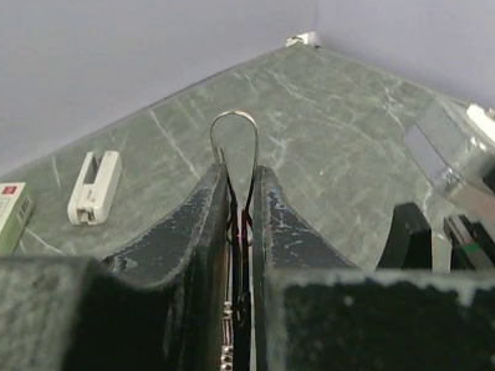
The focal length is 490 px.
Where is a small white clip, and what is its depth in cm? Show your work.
Pixel: (98, 176)
Edges: (76, 182), (114, 194)
Apparent size = sqrt((114 - 76)**2 + (194 - 182)**2) = 40 px
True size ~ 4.4 cm
Distance = focal length * true size / apparent size = 490 * 4.4 / 40 = 53.9 cm
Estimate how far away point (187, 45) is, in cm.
74.9
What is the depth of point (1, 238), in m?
0.468
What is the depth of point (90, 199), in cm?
51.3
